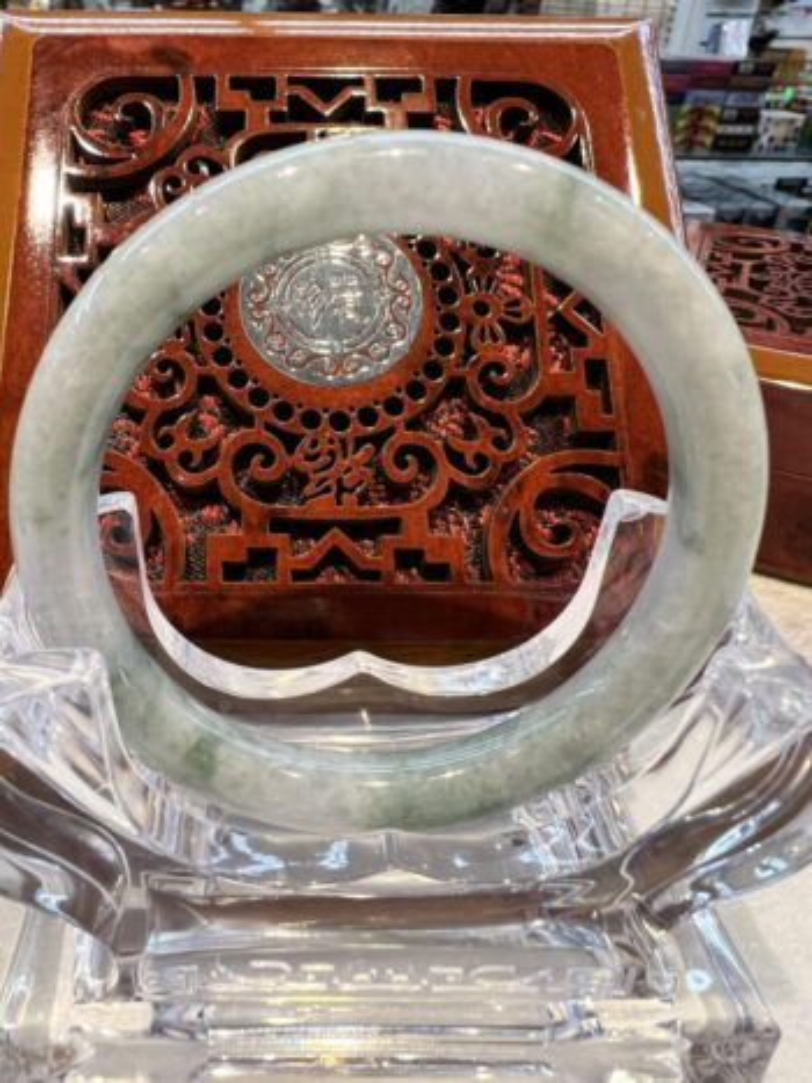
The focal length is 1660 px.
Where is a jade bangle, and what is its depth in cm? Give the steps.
Position in the image: (451, 209)
Endpoints: (12, 522), (757, 411)
Apparent size = √((757 − 12)² + (522 − 411)²) = 753 px
Real size ≈ 7.4 cm
Depth = focal length × real size / apparent size = 1660 × 7.4 / 753 = 16.3 cm
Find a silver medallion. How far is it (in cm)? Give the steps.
Position in the image: (335, 311)
Endpoints: (244, 325), (421, 295)
Apparent size = √((421 − 244)² + (325 − 295)²) = 180 px
Real size ≈ 2.4 cm
Depth = focal length × real size / apparent size = 1660 × 2.4 / 180 = 22.1 cm
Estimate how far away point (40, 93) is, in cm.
22.2
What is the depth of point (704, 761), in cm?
17.0
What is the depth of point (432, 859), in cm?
17.7
